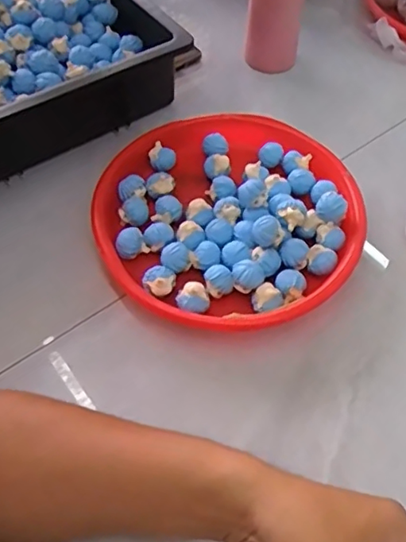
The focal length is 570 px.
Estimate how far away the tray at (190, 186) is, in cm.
54.8
